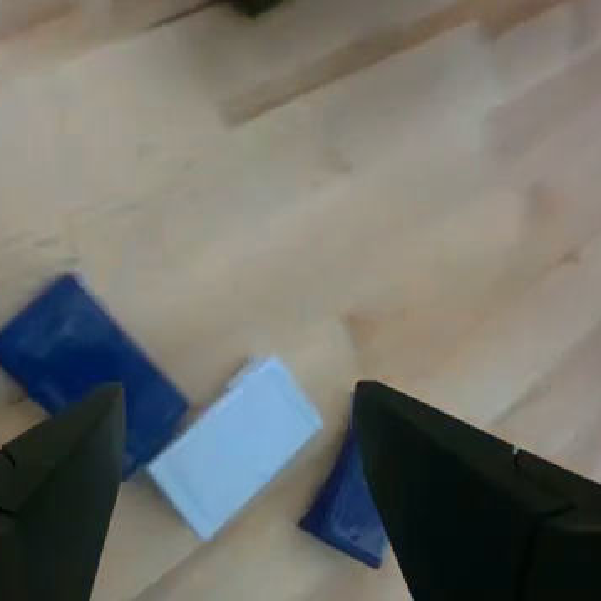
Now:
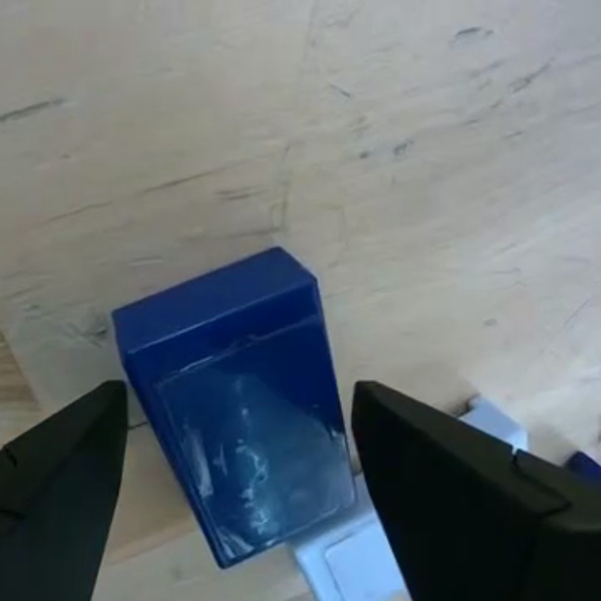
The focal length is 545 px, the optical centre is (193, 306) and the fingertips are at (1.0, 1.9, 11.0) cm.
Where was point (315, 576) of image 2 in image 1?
[162, 482]
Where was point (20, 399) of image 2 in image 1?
out of view
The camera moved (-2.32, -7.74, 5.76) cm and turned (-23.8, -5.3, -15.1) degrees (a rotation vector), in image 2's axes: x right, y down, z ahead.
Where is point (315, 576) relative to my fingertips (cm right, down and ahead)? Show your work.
Same point in image 1: (162, 482)
Lens distortion: small
With the camera's turn undone = (162, 482) rotated by (23.8, 5.3, 15.1) degrees = (199, 245)
Disparity in y = 245 - 576 = -331 px
Pixels from centre = 245 - 306 = -61 px
Depth = (focal length × move down - pixels from centre × move ahead) / disparity = (545 × (-7.74) - (-61) × 5.76) / (-331) = (-4218.3 - (-351.36)) / (-331) = -3866.94 / (-331) = 11.7 cm
Right of the camera = (x - centre x) × depth / focal length = (315 - 193) × 11.7 / 545 = 2.6 cm
Down from the camera = (y - centre y) × depth / focal length = (576 - 306) × 11.7 / 545 = 5.8 cm
From the fingertips = (right, down, depth) - fingertips = (2.6, 5.8, 11.7) - (1.0, 1.9, 11.0) = (1.6, 3.9, 0.7) cm
Between the fingers? no
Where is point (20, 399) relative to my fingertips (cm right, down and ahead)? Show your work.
Same point in image 1: out of view, so can't triangulate
Estimated depth ≈ 9.8 cm
Right of the camera = (x - centre x) × depth / focal length = (20 - 193) × 9.8 / 545 = -3.1 cm
Down from the camera = (y - centre y) × depth / focal length = (399 - 306) × 9.8 / 545 = 1.7 cm
From the fingertips = (right, down, depth) - fingertips = (-3.1, 1.7, 9.8) - (1.0, 1.9, 11.0) = (-4.1, -0.2, -1.2) cm
Between the fingers? maybe
